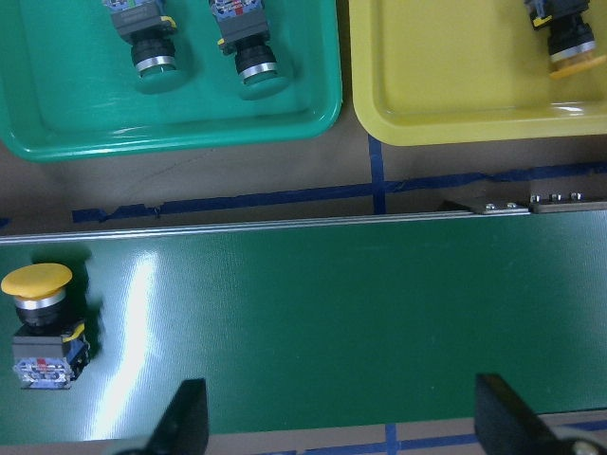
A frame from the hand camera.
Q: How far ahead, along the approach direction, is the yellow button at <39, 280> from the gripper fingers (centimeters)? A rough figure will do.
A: Roughly 12 cm ahead of the tips.
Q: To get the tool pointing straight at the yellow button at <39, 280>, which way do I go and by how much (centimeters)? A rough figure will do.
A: Approximately 18 cm to the left and 1 cm up.
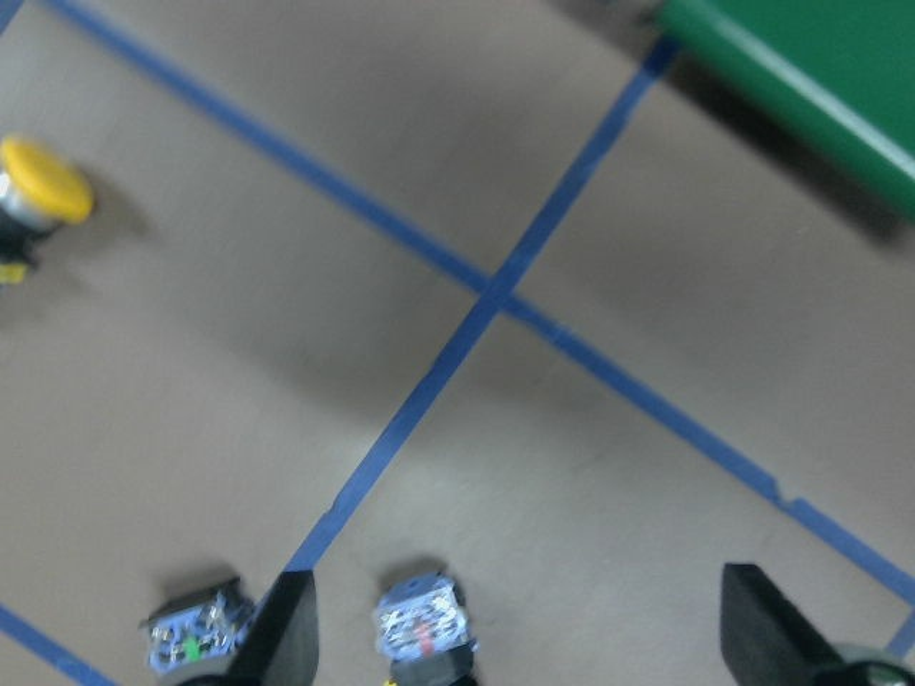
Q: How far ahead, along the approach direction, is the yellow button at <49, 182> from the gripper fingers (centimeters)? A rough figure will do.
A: Roughly 11 cm ahead of the tips.
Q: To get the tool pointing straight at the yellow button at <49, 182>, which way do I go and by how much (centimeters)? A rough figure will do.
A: Approximately 17 cm to the left and 11 cm up.
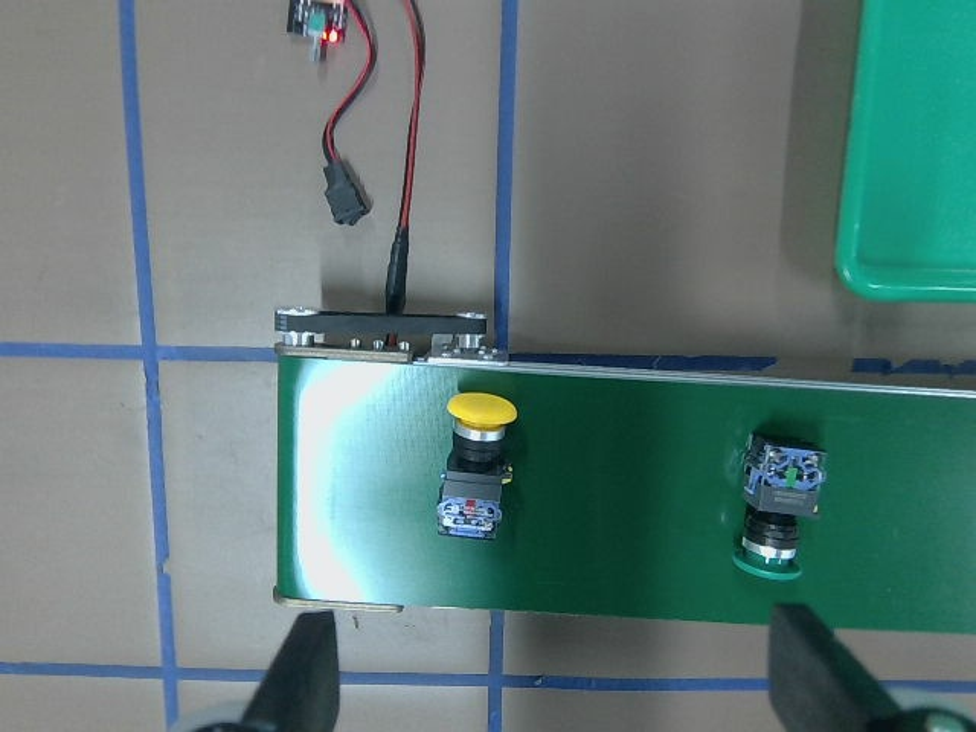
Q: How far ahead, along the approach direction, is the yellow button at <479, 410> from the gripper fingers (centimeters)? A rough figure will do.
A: Roughly 25 cm ahead of the tips.
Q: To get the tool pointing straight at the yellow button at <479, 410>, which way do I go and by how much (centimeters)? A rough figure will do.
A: Approximately 2 cm to the left and 1 cm up.
